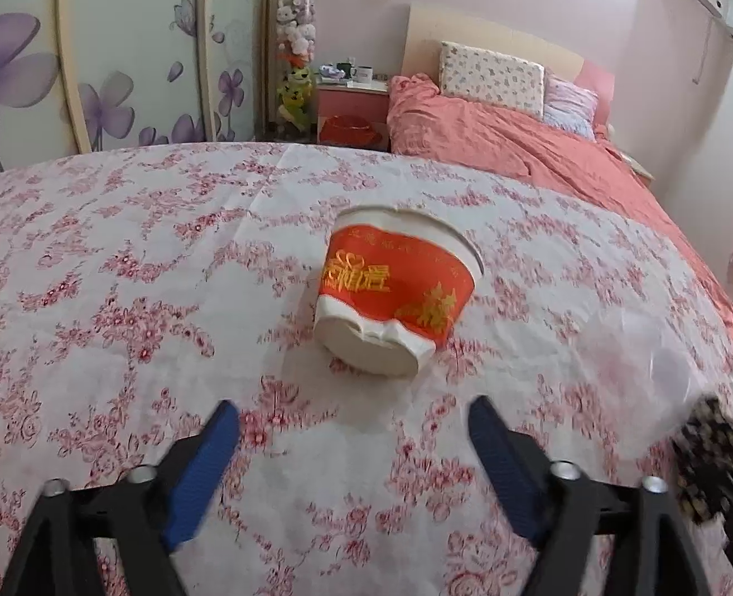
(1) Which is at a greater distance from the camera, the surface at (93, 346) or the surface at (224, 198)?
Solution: The surface at (224, 198)
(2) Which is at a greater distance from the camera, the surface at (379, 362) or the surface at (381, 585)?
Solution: The surface at (379, 362)
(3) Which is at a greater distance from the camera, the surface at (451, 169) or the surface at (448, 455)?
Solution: The surface at (451, 169)
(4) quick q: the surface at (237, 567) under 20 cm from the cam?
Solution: Yes
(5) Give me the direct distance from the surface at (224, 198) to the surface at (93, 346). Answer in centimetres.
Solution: 16.2 cm
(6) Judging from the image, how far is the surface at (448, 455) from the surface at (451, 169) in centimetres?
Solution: 30.4 cm
